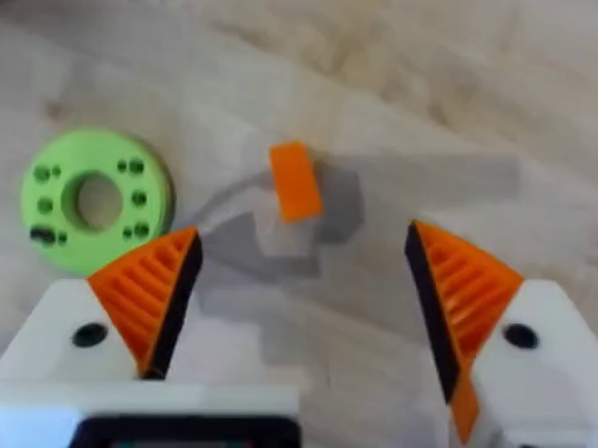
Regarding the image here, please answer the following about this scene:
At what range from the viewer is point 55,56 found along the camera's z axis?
0.947ft

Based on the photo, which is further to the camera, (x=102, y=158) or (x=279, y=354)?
(x=279, y=354)

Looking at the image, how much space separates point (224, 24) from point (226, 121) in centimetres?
6.2

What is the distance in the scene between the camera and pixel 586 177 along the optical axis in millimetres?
308

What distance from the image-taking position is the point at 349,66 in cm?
29.7

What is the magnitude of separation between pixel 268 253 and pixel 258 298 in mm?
31

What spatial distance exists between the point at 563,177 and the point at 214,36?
0.816ft

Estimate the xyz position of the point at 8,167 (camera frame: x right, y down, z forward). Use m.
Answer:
(-0.189, -0.037, 0.292)

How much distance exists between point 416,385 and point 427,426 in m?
0.030

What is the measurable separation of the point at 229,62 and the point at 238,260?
0.425 ft

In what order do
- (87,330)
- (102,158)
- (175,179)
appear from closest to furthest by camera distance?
(87,330)
(102,158)
(175,179)

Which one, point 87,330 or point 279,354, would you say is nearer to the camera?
point 87,330

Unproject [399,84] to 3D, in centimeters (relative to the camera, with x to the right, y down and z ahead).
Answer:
(6.6, -9.2, 29.9)

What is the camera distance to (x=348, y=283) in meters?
0.306

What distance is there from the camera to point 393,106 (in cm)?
29.9

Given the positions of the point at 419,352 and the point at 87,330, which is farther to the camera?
the point at 419,352

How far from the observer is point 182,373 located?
30.6 centimetres

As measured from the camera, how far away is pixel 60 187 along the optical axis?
274 mm

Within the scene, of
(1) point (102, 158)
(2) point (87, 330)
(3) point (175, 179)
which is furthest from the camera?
(3) point (175, 179)

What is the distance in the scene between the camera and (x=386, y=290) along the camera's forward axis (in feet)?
1.008

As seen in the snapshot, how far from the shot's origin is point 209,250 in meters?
0.301

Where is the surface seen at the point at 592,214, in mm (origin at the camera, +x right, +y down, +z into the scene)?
(197, -6, 310)

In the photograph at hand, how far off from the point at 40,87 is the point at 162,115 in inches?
3.14
